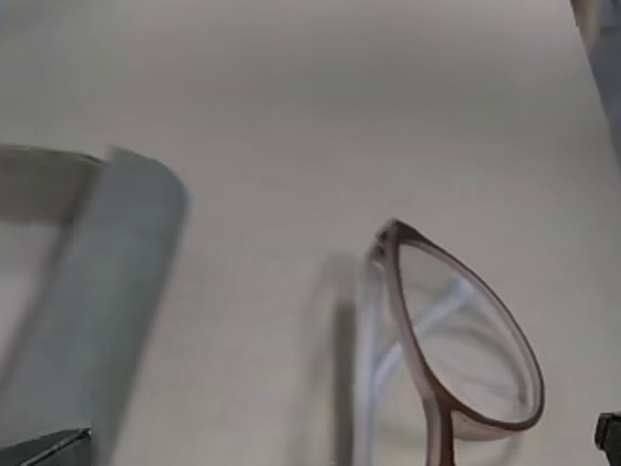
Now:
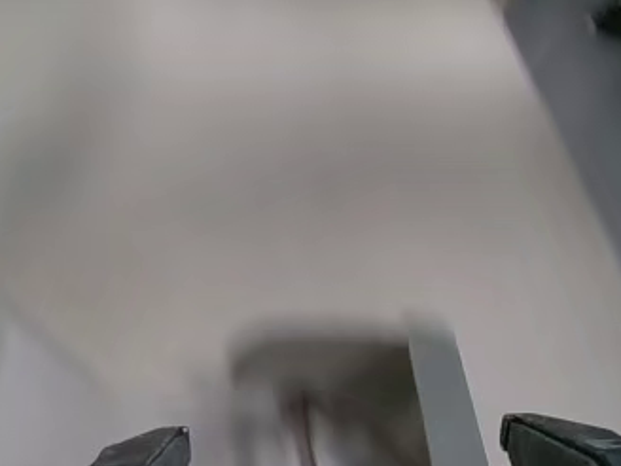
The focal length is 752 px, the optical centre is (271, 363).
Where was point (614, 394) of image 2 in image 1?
[609, 324]
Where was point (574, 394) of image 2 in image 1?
[563, 318]
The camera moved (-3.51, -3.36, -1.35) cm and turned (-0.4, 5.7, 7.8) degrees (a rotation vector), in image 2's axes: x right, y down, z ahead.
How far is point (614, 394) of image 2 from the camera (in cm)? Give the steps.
Match in image 1: (609, 324)
Lens distortion: small
With the camera's turn undone = (609, 324) rotated by (0.4, -5.7, -7.8) degrees = (515, 281)
Disparity in y = 281 - 394 = -113 px
Pixels from centre = 281 - 363 = -82 px
Depth = (focal length * move down - pixels from centre * move ahead) / disparity = (752 * (-3.36) - (-82) * (-1.35)) / (-113) = (-2526.72 - 110.7) / (-113) = -2637.42 / (-113) = 23.3 cm
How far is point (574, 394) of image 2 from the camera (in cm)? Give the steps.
Match in image 1: (563, 318)
Lens distortion: small
With the camera's turn undone = (563, 318) rotated by (0.4, -5.7, -7.8) degrees = (471, 281)
Disparity in y = 281 - 394 = -113 px
Pixels from centre = 281 - 363 = -82 px
Depth = (focal length * move down - pixels from centre * move ahead) / disparity = (752 * (-3.36) - (-82) * (-1.35)) / (-113) = (-2526.72 - 110.7) / (-113) = -2637.42 / (-113) = 23.3 cm
